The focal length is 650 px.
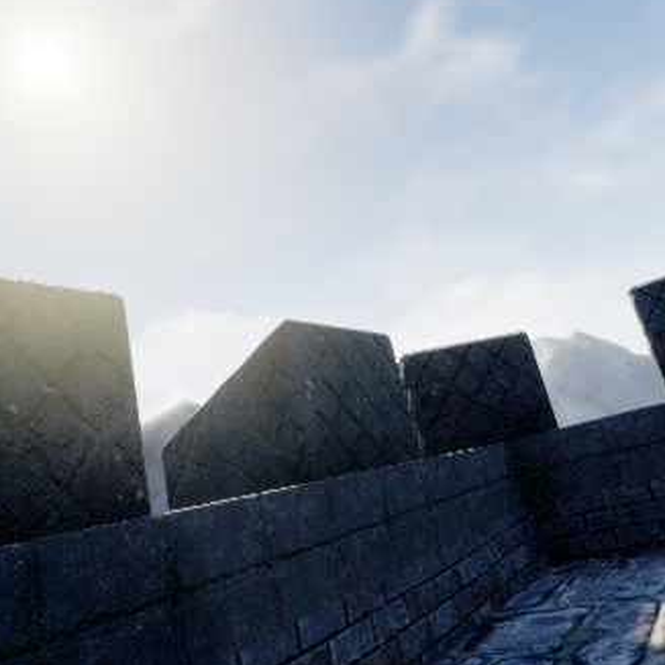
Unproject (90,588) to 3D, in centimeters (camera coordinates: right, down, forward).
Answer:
(-75, 78, 212)

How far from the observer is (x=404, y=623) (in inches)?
139

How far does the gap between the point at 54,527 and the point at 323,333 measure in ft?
7.29

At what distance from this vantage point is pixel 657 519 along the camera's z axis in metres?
5.16

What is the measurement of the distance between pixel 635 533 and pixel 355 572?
300 cm

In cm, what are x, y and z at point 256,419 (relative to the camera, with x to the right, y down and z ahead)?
(-46, 51, 405)

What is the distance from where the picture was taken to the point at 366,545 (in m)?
3.44

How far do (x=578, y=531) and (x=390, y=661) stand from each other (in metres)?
2.75

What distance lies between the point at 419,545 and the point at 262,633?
145 cm

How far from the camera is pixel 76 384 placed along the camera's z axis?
2.62 meters

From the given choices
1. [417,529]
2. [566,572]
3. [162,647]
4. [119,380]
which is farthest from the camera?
[566,572]

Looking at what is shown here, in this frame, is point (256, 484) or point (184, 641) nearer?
point (184, 641)

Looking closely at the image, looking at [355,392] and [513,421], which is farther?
[513,421]

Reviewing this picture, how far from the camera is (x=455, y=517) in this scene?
440cm

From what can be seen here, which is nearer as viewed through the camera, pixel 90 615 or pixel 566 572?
pixel 90 615

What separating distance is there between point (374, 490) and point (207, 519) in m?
1.29

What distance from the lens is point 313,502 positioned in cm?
319

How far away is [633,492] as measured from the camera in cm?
526

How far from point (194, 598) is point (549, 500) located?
3.94 meters

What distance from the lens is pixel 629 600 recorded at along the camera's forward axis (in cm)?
390

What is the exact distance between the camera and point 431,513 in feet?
13.6

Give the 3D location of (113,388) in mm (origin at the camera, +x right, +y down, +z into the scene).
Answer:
(-909, 222, 2763)

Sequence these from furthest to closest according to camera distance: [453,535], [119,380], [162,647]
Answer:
[453,535] → [119,380] → [162,647]
